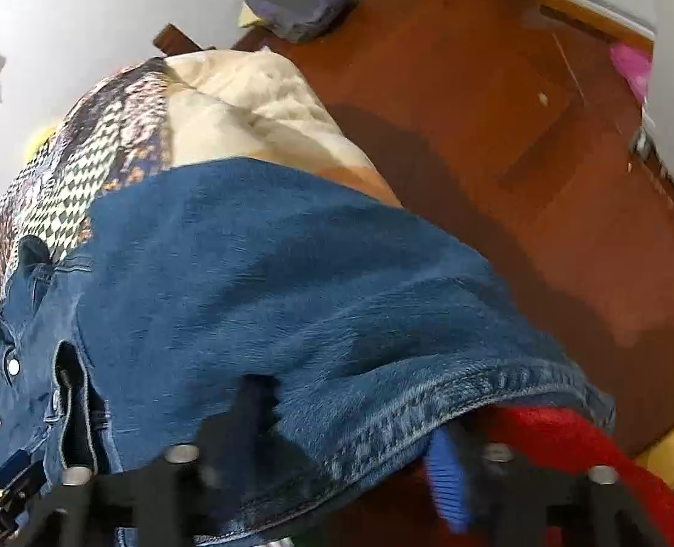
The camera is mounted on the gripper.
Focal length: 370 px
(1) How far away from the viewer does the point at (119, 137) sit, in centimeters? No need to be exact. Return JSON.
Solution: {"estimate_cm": 33}
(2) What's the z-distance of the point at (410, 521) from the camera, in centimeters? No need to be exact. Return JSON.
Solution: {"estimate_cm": 9}
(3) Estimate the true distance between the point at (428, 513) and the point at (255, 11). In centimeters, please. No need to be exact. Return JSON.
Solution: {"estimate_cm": 149}
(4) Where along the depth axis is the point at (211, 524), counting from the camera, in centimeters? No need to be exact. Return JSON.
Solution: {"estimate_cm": 6}
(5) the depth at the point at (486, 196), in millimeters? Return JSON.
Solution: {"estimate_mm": 705}
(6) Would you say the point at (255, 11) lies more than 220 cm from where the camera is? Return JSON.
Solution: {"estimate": false}
